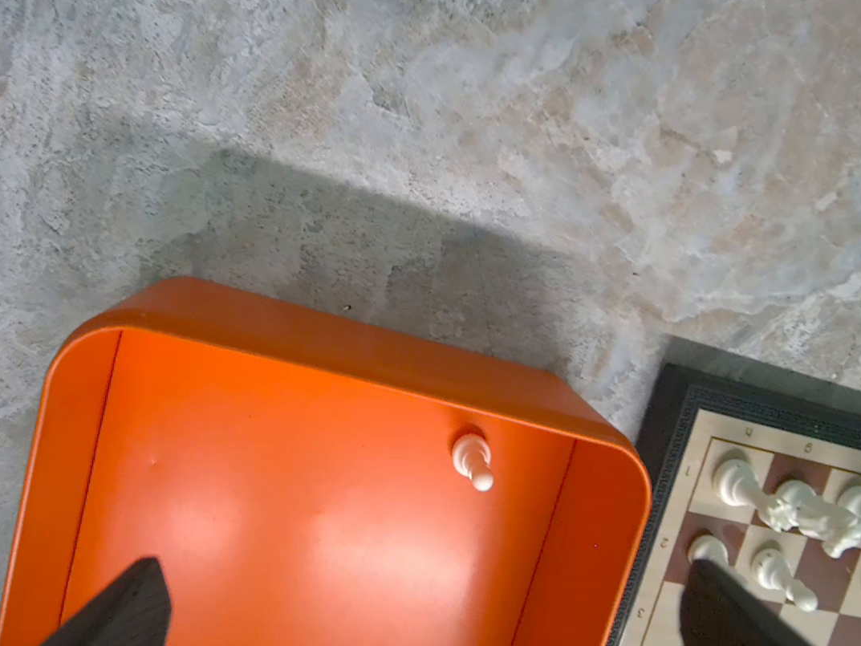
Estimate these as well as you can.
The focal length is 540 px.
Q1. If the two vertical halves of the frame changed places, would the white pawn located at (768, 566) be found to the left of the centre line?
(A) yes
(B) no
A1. (A) yes

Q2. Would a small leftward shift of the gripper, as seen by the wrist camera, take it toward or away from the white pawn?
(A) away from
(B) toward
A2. (A) away from

